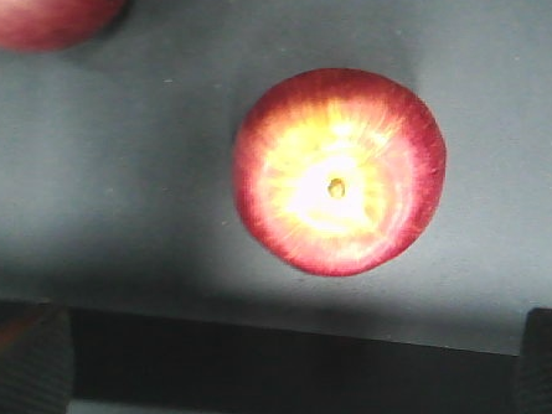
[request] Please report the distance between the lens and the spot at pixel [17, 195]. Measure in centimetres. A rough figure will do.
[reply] I'd estimate 28 cm.
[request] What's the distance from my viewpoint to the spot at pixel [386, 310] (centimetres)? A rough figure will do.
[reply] About 29 cm.
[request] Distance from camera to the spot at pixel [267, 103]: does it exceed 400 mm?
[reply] No
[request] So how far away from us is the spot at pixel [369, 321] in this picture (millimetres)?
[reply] About 293 mm.
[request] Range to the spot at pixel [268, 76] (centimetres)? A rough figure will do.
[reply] Somewhere near 27 cm.
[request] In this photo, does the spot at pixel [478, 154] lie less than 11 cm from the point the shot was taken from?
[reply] No
